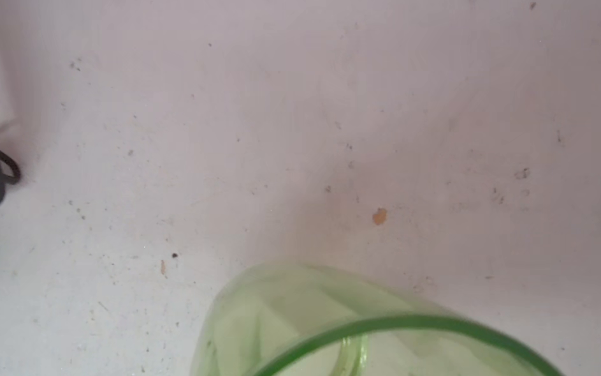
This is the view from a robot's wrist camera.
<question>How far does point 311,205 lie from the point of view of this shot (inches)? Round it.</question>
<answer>9 in.</answer>
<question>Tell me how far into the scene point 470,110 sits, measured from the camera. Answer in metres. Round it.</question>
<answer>0.23 m.</answer>
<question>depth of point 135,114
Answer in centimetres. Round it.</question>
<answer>22 cm.</answer>
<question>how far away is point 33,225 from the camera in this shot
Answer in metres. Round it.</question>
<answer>0.21 m.</answer>
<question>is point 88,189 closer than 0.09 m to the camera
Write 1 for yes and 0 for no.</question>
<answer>0</answer>
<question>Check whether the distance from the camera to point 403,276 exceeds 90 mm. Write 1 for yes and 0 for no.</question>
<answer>1</answer>
